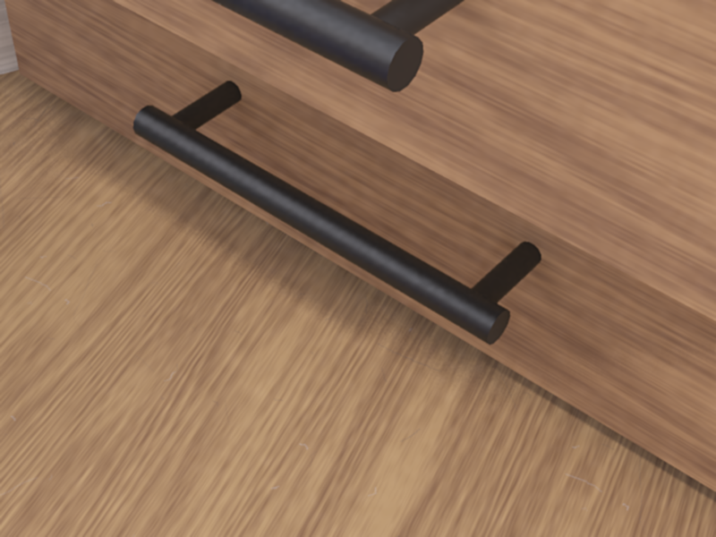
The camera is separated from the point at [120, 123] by 462 mm.
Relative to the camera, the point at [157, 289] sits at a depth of 418 mm.
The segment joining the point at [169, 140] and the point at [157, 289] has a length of 63 mm.
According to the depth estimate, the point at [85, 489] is 359 mm from the camera.
